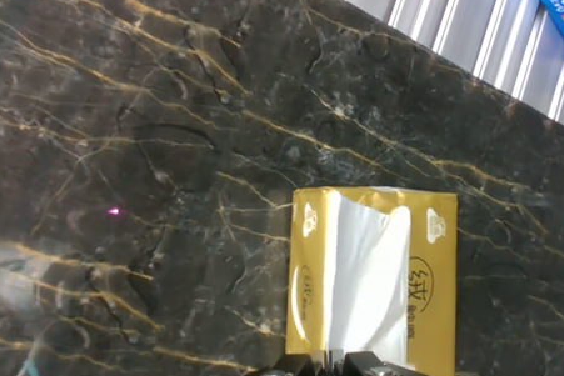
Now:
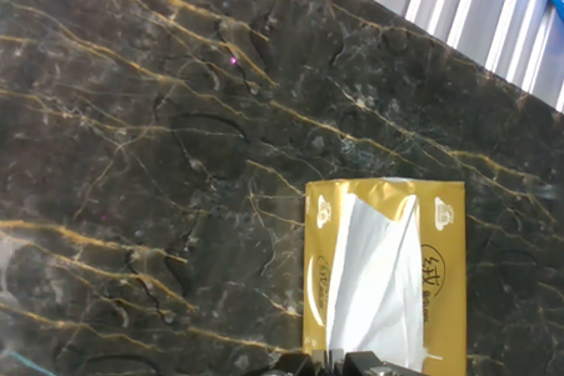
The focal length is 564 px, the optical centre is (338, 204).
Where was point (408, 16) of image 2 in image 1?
[390, 22]
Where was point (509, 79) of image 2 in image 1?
[498, 85]
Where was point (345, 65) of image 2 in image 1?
[323, 72]
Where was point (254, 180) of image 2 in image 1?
[225, 192]
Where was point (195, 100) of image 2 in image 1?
[161, 110]
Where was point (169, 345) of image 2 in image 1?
[133, 366]
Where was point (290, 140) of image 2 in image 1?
[263, 151]
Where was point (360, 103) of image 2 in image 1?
[339, 111]
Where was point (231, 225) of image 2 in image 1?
[200, 240]
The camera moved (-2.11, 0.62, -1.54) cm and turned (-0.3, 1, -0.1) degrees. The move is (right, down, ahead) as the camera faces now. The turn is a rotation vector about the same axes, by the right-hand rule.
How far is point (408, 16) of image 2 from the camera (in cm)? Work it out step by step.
Match in image 1: (390, 22)
Lens distortion: small
With the camera's turn undone = (390, 22) rotated by (0.3, -1, 0.1) degrees = (380, 19)
Parallax in x = 380 − 408 = -28 px
Pixels from centre = 380 − 338 = 42 px
Depth = (focal length × move right − pixels from centre × move ahead) ÷ parallax = (564 × (-2.11) − 42 × (-1.54)) ÷ (-28) = (-1190.04 − (-64.68)) ÷ (-28) = -1125.36 ÷ (-28) = 40.2 cm
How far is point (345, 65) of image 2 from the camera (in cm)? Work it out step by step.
Match in image 1: (323, 72)
Lens distortion: small
With the camera's turn undone = (323, 72) rotated by (0.3, -1, 0.1) degrees = (313, 69)
Parallax in x = 313 − 345 = -32 px
Pixels from centre = 313 − 338 = -25 px
Depth = (focal length × move right − pixels from centre × move ahead) ÷ parallax = (564 × (-2.11) − (-25) × (-1.54)) ÷ (-32) = (-1190.04 − 38.5) ÷ (-32) = -1228.54 ÷ (-32) = 38.4 cm
